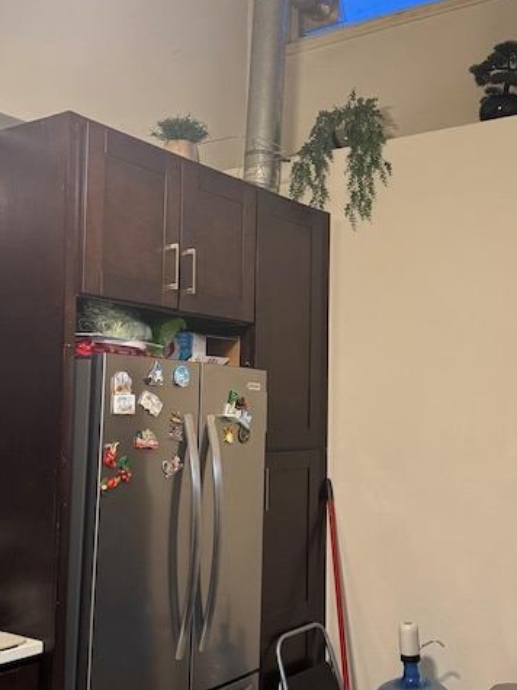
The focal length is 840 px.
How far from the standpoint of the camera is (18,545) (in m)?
2.55

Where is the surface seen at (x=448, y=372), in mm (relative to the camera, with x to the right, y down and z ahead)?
(733, 107, 3241)

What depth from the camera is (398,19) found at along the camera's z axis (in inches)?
159

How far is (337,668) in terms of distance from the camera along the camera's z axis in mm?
3428

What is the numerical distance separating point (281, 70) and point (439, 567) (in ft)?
7.56

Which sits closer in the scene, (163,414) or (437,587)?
(163,414)

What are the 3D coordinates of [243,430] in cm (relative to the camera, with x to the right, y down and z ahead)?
(-5, 30, 293)

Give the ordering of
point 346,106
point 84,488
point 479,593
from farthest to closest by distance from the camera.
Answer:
point 346,106 > point 479,593 > point 84,488

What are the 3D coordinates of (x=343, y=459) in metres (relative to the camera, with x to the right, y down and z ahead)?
(0.35, 0.48, 3.50)

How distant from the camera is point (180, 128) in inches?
132

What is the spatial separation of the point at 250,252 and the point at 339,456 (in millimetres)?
949

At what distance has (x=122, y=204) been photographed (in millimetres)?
2655

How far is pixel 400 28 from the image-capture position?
4039mm

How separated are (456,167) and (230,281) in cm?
101

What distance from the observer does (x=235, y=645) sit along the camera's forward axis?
2.87m

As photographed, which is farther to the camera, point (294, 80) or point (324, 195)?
point (294, 80)

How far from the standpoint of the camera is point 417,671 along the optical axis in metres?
3.07

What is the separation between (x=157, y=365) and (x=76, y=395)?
0.26 m

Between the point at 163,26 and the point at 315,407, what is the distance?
6.41ft

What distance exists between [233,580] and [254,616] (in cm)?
21

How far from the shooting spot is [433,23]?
3.93 metres

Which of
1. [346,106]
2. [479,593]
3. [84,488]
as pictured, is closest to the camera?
[84,488]
